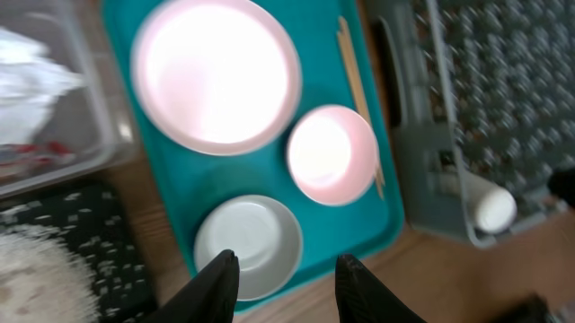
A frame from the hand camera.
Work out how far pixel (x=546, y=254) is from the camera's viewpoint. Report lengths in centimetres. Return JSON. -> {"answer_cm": 55.8}
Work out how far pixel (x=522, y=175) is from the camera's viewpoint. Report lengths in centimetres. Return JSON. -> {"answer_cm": 48.4}
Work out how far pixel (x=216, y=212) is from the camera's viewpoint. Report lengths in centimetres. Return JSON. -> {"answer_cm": 32.9}
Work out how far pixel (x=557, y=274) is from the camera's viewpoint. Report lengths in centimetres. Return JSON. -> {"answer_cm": 57.0}
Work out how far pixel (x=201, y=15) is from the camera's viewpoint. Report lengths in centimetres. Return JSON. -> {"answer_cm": 33.7}
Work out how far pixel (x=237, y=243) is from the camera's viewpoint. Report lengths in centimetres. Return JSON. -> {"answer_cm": 36.3}
